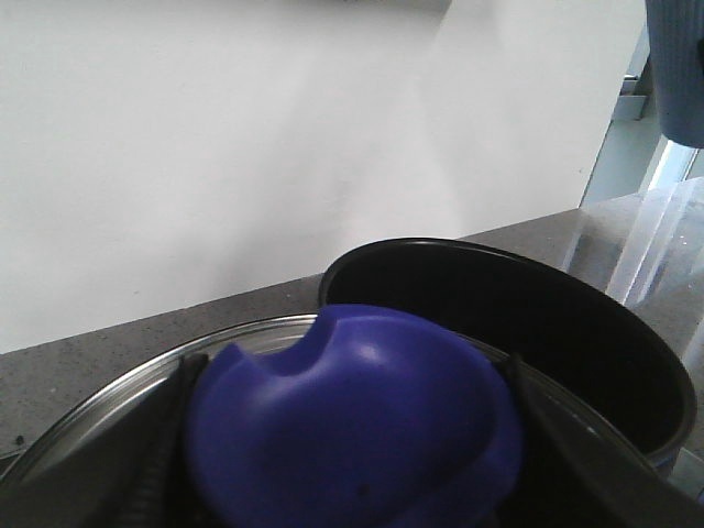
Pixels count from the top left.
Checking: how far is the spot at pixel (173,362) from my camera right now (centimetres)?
15.6
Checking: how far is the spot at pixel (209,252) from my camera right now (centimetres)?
45.4
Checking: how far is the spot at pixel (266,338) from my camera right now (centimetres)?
17.5
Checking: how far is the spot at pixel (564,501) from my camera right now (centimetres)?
7.0
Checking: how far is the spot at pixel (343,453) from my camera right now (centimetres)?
8.2
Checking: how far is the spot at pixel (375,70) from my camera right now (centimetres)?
47.1
